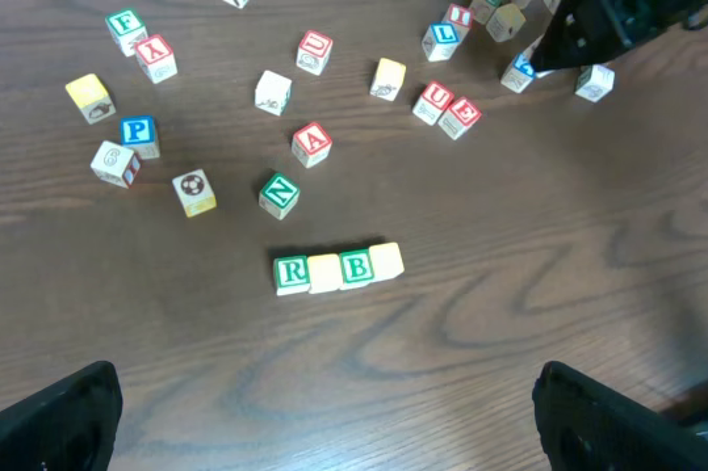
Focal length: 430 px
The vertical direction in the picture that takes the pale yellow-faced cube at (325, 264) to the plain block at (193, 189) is up.
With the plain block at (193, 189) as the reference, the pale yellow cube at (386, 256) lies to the right in the picture.
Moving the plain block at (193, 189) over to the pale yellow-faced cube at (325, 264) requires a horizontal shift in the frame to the right.
